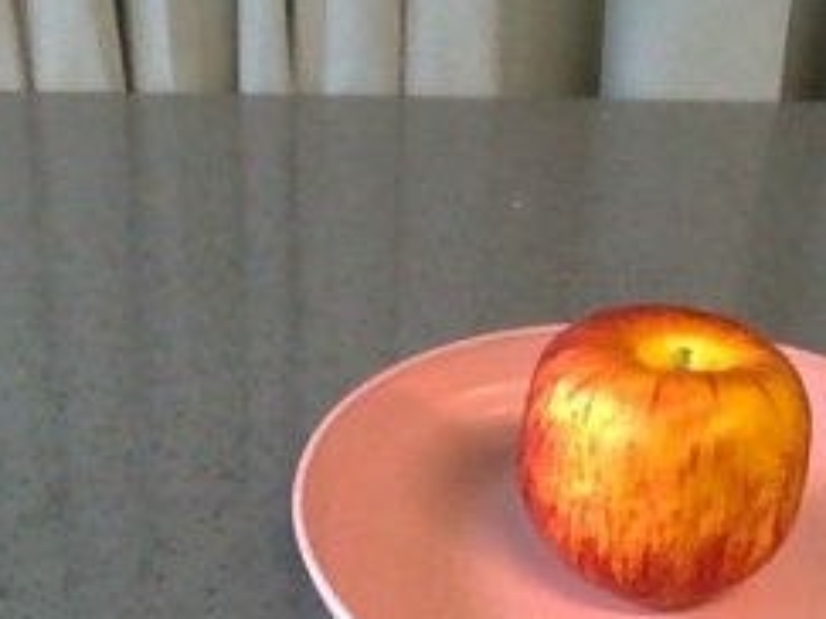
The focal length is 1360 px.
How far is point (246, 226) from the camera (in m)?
0.57
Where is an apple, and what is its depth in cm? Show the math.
Position in the image: (667, 423)
Edge pixels: (644, 602), (683, 309)
Span in pixels = sqrt((683 - 644)^2 + (602 - 309)^2) = 296 px
Physical span: about 7.4 cm
Distance = focal length * physical span / span in pixels = 1360 * 7.4 / 296 = 34.0 cm
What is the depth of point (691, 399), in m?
0.31
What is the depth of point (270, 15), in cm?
69.9
